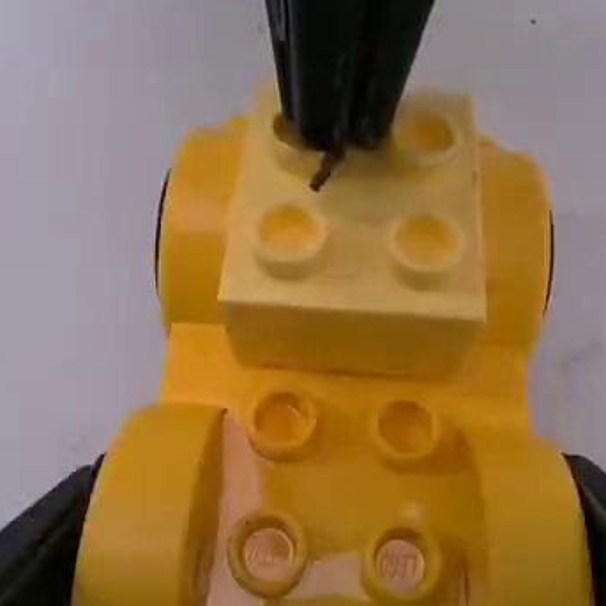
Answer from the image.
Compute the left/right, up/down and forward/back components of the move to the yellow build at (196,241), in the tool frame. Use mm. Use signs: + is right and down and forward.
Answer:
-19, -32, 15
